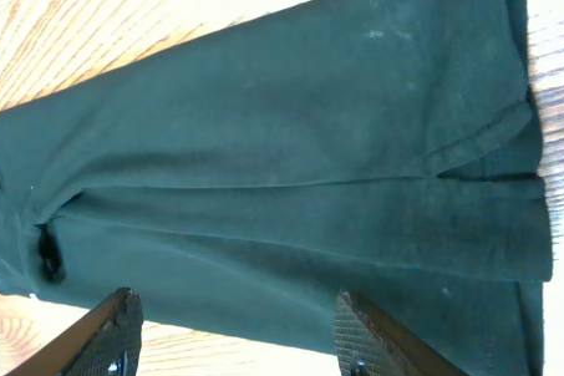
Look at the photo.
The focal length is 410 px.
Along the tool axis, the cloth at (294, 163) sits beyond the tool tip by 138 millimetres.
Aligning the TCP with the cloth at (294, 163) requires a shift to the right.
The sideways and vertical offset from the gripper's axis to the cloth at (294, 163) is 32 millimetres right and 25 millimetres down.
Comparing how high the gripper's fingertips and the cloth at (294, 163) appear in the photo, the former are lower.
